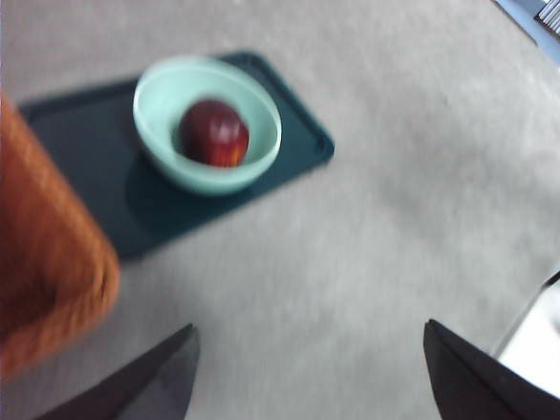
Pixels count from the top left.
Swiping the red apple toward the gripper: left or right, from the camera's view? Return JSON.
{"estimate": "right"}

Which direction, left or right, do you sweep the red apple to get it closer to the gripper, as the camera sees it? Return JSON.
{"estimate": "right"}

